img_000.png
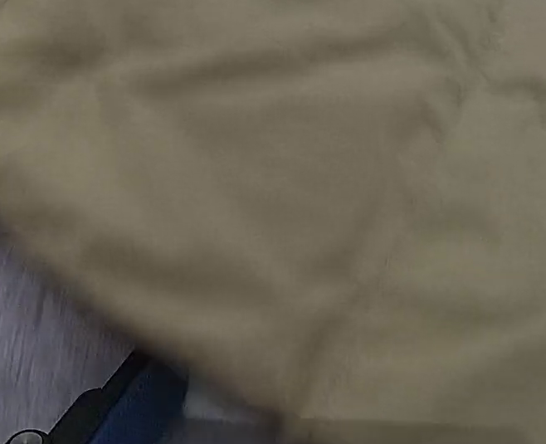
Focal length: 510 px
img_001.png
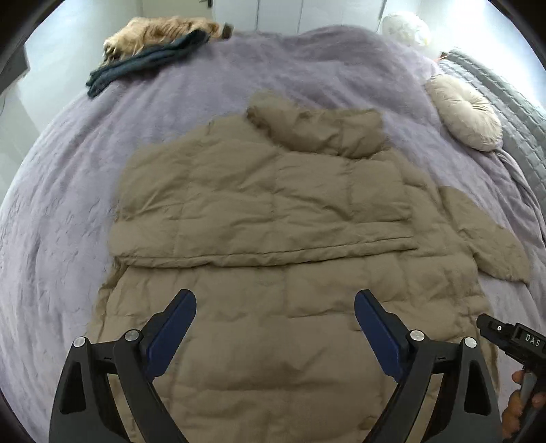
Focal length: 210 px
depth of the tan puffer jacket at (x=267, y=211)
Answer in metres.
0.211 m
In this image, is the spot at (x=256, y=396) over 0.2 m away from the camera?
nope
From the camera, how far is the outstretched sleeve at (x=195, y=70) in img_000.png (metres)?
0.097 m
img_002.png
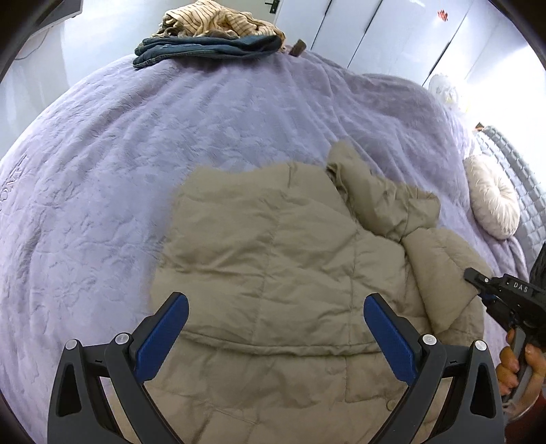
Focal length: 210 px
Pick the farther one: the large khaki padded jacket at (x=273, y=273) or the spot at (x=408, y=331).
the large khaki padded jacket at (x=273, y=273)
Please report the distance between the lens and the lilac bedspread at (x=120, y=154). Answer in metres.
0.229 m
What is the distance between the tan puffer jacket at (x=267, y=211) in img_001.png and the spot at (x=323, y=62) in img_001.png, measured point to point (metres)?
0.561 m
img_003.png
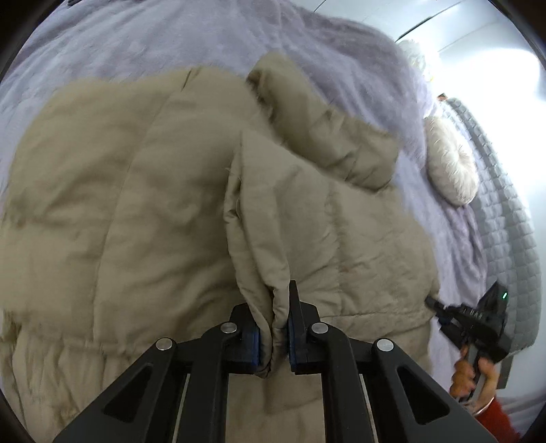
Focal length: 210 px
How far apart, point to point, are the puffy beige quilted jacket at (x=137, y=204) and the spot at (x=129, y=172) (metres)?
0.019 m
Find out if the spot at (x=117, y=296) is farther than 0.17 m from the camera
nope
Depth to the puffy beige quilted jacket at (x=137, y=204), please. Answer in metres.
0.086 m
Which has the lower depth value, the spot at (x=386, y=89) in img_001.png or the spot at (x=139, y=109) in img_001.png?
the spot at (x=139, y=109) in img_001.png
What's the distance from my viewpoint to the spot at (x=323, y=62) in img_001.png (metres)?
0.455 m
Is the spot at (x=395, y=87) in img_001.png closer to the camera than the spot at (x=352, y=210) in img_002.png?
nope
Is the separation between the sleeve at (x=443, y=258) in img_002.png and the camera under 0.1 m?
nope
